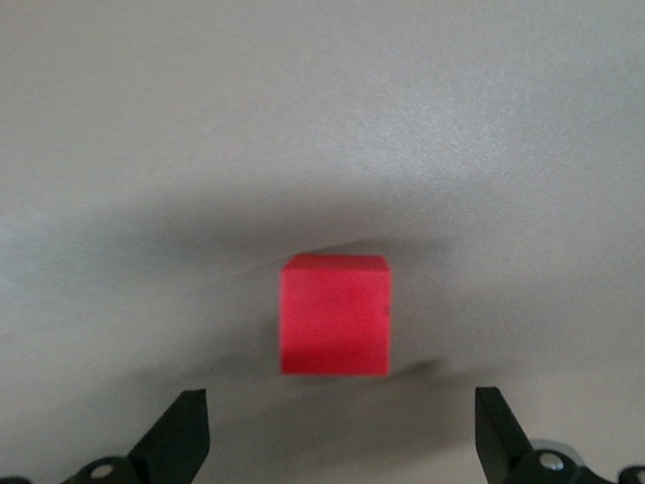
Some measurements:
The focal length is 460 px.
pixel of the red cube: 335,314
